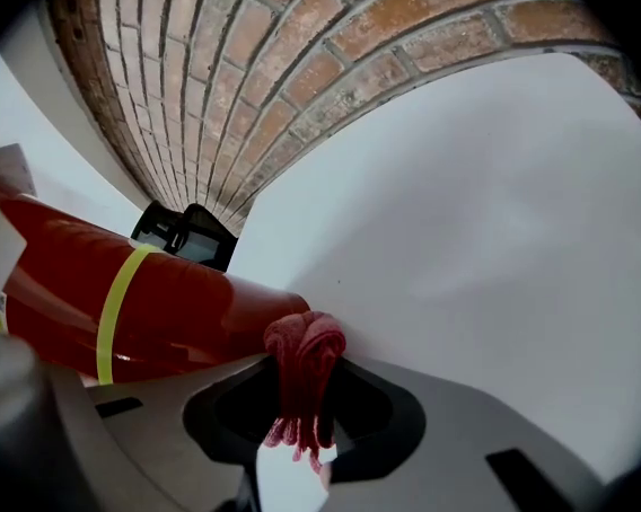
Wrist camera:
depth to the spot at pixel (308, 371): 8.3cm
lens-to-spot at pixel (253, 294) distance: 12.9cm
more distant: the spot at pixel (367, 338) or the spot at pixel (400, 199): the spot at pixel (400, 199)
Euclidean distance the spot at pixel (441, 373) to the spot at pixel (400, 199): 12.7cm
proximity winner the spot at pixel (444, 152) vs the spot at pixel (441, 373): the spot at pixel (441, 373)
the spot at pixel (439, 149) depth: 12.0cm
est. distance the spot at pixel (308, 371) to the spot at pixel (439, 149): 19.3cm
